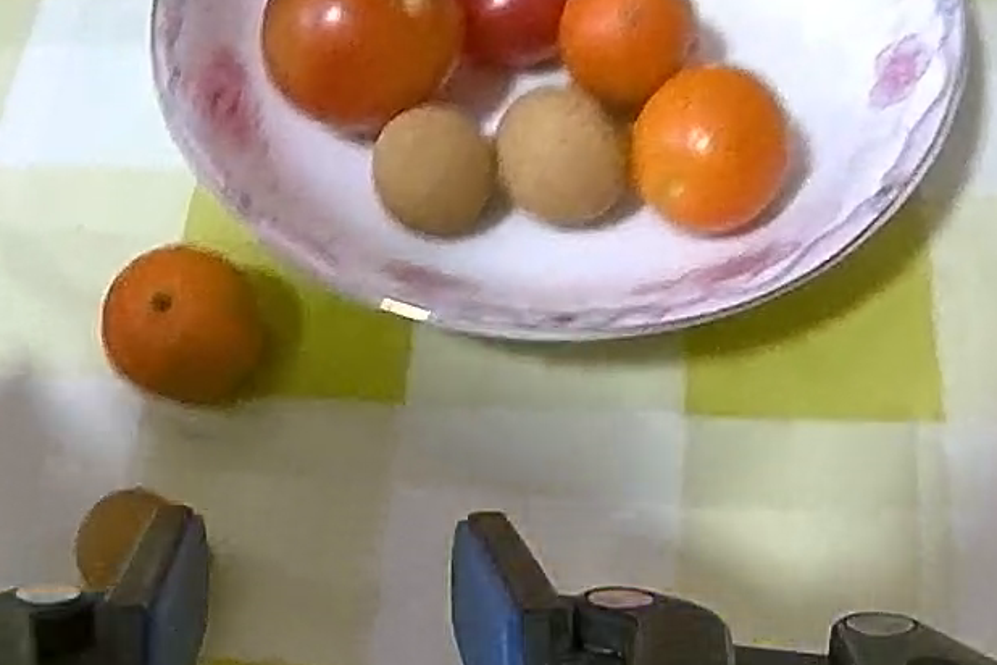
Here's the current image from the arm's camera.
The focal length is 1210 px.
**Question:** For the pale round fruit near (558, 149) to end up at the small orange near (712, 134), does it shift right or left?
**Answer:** Right.

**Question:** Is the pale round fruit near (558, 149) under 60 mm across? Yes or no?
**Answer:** Yes.

